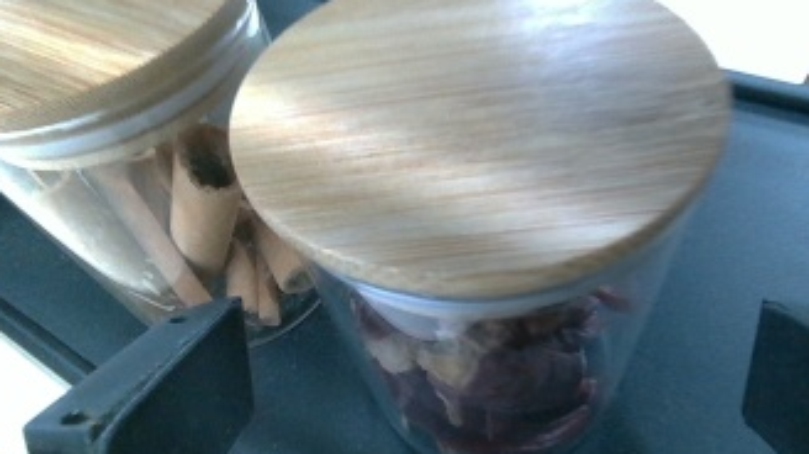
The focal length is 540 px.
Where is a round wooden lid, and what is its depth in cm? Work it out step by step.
Position in the image: (479, 127)
Edge pixels: (233, 143), (721, 143)
Size in the image = 721 - 233 = 488 px
Actual size ~ 6.3 cm
Depth = focal length * actual size / size in the image = 540 * 6.3 / 488 = 7.0 cm
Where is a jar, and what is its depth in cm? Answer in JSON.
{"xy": [85, 80], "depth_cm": 8.4}
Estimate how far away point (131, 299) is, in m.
0.139
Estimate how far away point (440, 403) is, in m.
0.099
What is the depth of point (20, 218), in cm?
19.1
